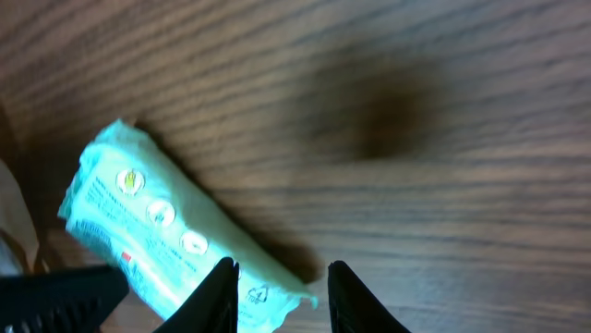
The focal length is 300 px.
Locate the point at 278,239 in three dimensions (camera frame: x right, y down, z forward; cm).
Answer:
(-0.7, 3.7, 15.0)

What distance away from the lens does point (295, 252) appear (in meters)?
0.149

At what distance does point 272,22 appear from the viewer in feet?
0.400

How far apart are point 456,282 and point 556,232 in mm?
42

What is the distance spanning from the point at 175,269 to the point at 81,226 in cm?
5.2

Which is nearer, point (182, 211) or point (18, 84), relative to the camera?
point (182, 211)

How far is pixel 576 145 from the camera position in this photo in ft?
0.345

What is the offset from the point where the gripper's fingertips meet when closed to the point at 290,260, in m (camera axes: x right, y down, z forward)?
(-0.001, 0.013, 0.056)

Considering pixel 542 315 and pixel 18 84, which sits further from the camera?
pixel 18 84

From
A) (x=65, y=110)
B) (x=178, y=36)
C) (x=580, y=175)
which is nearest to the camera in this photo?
(x=580, y=175)

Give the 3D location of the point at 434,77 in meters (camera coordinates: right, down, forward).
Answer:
(0.053, -0.033, 0.111)

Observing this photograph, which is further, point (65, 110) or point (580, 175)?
point (65, 110)

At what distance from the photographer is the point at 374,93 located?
0.390ft

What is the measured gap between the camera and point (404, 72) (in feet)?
0.374

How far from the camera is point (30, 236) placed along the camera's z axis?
187 millimetres

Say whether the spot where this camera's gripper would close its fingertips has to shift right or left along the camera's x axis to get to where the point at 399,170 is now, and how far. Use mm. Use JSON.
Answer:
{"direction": "right", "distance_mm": 45}

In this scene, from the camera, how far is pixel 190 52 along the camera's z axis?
0.443 feet

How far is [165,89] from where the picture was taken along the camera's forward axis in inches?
5.66

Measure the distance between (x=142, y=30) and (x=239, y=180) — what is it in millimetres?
84

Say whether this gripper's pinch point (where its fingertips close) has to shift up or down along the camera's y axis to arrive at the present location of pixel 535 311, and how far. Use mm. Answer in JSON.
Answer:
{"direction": "down", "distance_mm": 27}

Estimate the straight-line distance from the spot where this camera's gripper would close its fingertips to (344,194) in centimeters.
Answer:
5.0

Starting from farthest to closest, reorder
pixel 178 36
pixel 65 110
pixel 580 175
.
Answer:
pixel 65 110 → pixel 178 36 → pixel 580 175

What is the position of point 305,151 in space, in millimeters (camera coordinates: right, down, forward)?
(6, -6, 133)

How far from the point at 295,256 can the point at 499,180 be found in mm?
95

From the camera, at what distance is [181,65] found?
5.44 inches

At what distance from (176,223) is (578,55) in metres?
0.163
